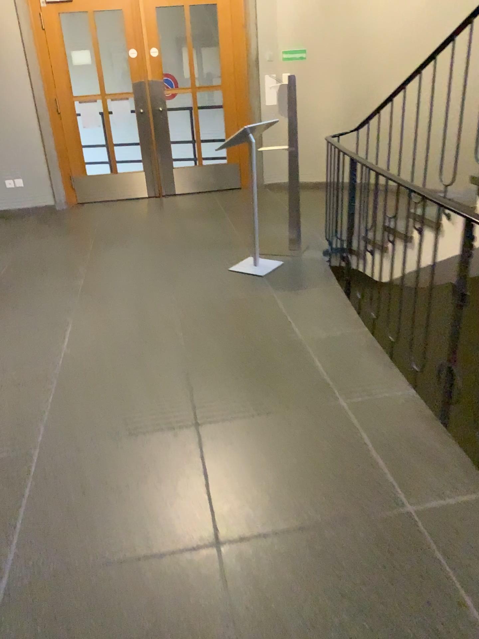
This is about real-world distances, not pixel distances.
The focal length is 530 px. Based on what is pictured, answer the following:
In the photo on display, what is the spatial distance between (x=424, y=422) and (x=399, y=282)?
74 cm

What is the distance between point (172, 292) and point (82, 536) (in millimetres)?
2183

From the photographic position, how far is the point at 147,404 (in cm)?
257

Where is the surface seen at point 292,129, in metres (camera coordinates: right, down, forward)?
(0.41, -1.39, 4.07)

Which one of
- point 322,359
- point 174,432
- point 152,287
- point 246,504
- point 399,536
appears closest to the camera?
point 399,536

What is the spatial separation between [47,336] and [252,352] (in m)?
1.30

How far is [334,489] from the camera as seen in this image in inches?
78.5

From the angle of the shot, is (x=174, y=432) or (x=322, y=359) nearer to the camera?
(x=174, y=432)

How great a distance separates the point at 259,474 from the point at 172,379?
847 millimetres

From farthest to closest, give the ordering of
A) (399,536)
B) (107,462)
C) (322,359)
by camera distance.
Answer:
(322,359)
(107,462)
(399,536)

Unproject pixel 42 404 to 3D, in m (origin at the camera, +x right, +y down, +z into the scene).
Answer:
(-0.97, 0.45, 2.63)

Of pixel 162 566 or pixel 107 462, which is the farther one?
pixel 107 462

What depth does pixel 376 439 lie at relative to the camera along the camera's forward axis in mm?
2230

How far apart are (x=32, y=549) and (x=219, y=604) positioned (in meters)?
0.69

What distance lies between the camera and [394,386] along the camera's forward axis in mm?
2576

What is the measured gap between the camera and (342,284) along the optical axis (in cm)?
370

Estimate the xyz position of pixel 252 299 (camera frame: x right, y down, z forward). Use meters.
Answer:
(0.09, -0.09, 3.62)

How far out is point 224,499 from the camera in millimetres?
1979

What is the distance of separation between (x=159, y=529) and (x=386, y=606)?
2.55 ft

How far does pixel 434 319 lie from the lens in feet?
7.81

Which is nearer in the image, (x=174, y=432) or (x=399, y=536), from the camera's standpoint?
(x=399, y=536)

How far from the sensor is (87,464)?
2197mm

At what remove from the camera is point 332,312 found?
11.1 feet
